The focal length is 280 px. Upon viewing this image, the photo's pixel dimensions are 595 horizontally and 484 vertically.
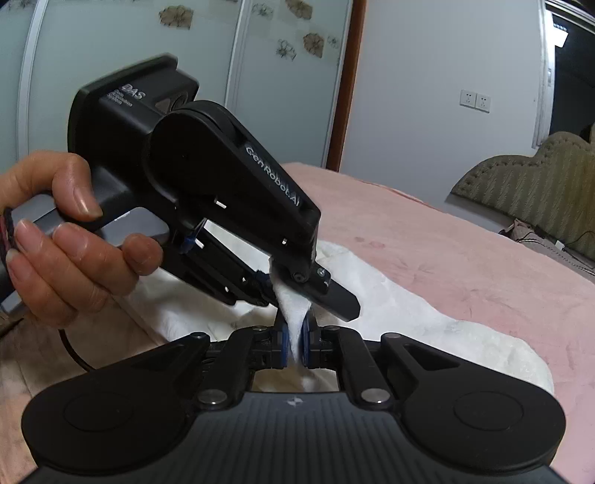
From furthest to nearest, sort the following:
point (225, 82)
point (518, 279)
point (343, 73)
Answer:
point (343, 73) > point (225, 82) > point (518, 279)

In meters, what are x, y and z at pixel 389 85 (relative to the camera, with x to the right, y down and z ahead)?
(0.530, -0.939, 1.341)

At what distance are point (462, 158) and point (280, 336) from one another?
1.49m

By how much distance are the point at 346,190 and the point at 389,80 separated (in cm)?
114.7

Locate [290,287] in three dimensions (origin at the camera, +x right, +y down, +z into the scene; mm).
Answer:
(-3, 21, 147)

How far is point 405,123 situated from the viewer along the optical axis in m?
1.36

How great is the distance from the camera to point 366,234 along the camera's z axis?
0.46 m

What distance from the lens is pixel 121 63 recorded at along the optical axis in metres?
0.54

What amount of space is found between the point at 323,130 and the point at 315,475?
165.4 cm

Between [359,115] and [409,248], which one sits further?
[359,115]

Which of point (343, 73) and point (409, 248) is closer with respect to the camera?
point (409, 248)

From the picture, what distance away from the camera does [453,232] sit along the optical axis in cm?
54.2

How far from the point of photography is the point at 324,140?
5.110 ft

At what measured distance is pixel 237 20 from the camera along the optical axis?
2.458 ft

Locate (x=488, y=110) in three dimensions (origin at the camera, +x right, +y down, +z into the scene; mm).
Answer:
(980, -706, 1041)

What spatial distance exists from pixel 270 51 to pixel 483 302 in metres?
1.17

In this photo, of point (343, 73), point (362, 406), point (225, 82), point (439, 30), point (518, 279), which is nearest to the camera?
point (362, 406)

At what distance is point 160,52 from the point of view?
0.61 meters

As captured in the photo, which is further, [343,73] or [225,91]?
[343,73]

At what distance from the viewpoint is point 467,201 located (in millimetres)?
1246

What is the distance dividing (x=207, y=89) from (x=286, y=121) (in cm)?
49.5

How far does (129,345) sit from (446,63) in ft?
5.59

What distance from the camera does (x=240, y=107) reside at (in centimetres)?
97.7
